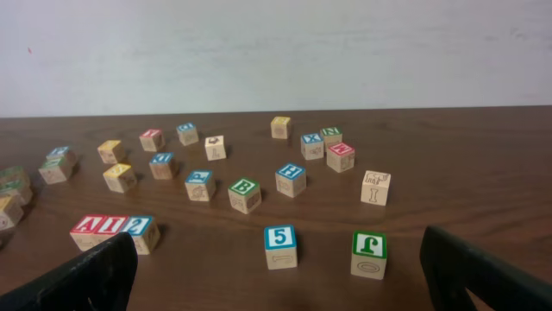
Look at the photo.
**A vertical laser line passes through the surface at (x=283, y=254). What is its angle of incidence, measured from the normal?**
About 87°

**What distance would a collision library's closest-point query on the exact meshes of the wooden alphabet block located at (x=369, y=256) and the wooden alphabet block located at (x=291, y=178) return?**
About 110 millimetres

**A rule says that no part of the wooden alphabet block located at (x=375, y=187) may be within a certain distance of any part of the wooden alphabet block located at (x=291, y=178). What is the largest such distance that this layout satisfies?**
About 72 millimetres

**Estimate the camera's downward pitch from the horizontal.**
About 32°

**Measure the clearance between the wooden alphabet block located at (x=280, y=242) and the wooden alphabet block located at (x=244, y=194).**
About 64 millimetres

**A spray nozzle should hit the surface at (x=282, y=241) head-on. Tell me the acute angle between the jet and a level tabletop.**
About 88°

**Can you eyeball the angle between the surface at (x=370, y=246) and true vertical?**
About 89°

